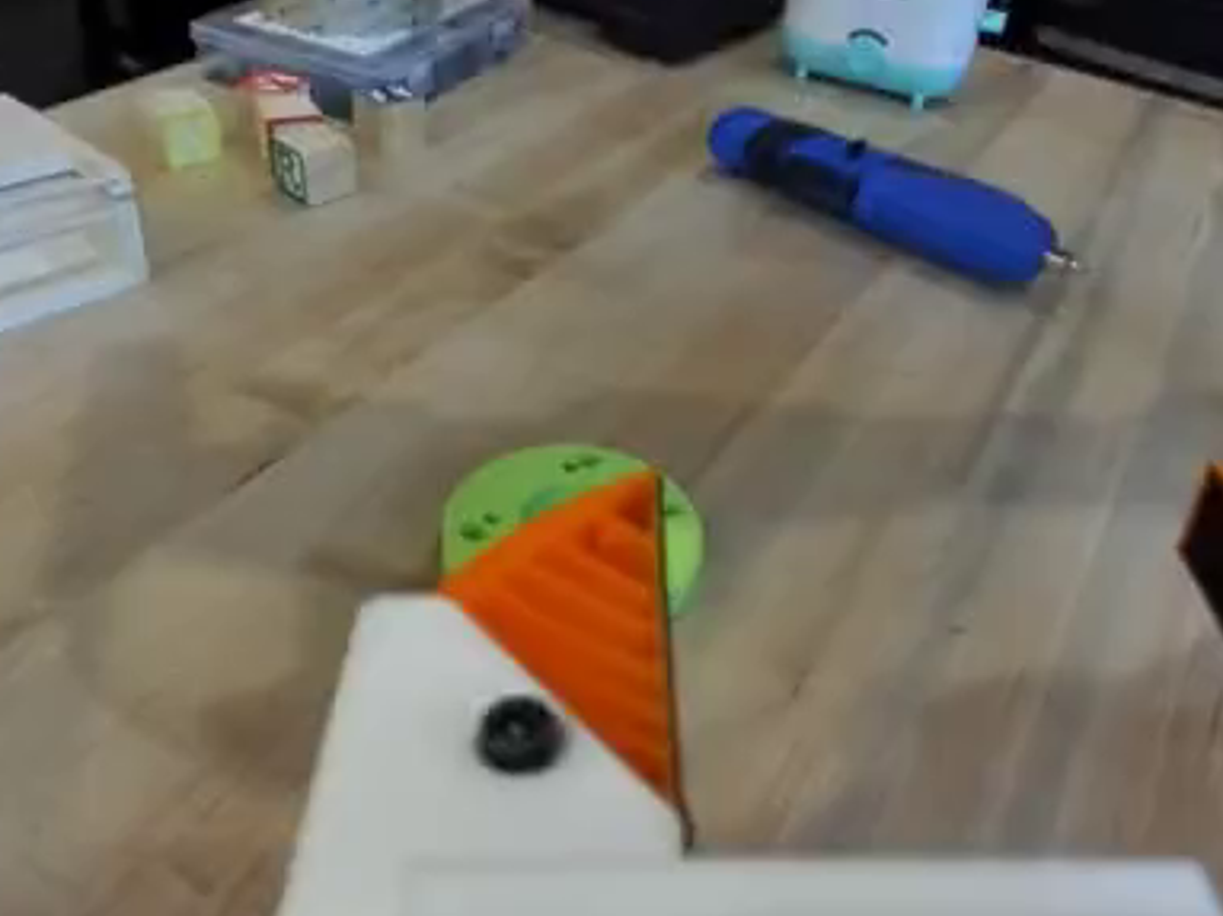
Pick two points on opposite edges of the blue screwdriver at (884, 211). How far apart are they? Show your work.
True size ≈ 4.6 cm
Endpoints: (872, 241), (907, 159)
Apparent size = √((907 - 872)² + (241 - 159)²) = 89 px
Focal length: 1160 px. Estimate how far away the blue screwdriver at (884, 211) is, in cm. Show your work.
Depth = focal length · true size / apparent size = 1160 · 4.6 / 89 = 60.0 cm
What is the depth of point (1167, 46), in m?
1.678
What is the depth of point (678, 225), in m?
0.625
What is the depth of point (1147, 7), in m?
1.672
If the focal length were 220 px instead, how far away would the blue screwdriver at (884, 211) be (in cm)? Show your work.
Depth = focal length · true size / apparent size = 220 · 4.6 / 89 = 11.4 cm
